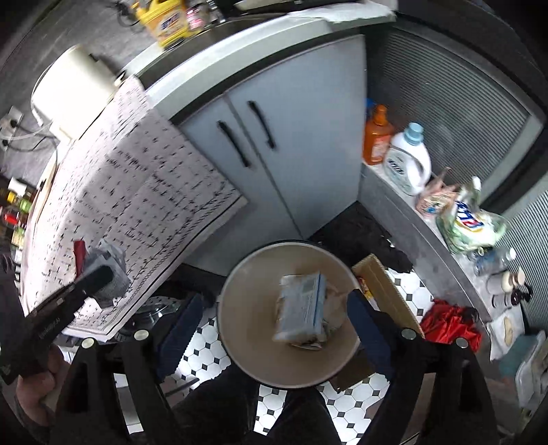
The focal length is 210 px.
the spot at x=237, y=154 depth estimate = 37.6 cm
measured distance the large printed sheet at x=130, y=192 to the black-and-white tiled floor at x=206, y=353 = 103.9 cm
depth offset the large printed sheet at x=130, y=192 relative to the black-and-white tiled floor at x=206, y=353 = -72.5 cm
